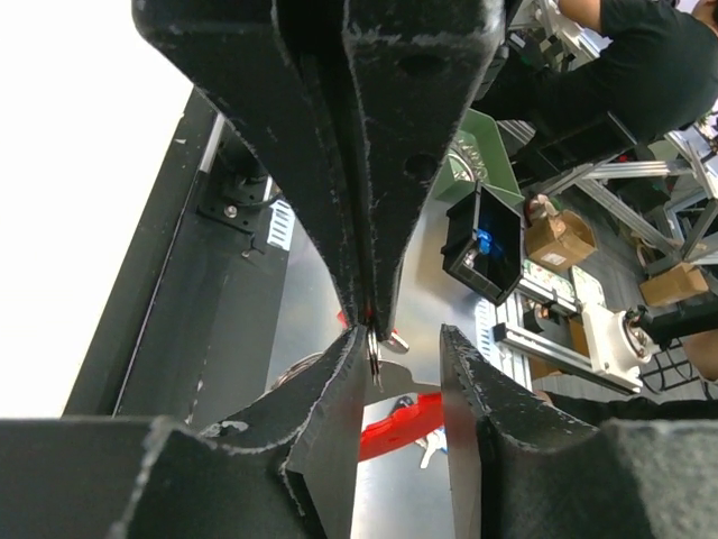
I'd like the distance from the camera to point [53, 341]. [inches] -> approximately 17.1 in
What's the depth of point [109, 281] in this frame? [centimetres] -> approximately 48.4 cm
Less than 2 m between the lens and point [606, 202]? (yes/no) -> no
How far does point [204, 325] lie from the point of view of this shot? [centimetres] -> approximately 52.0 cm
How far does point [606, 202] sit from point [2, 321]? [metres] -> approximately 3.488 m
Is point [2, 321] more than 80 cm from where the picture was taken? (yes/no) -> no
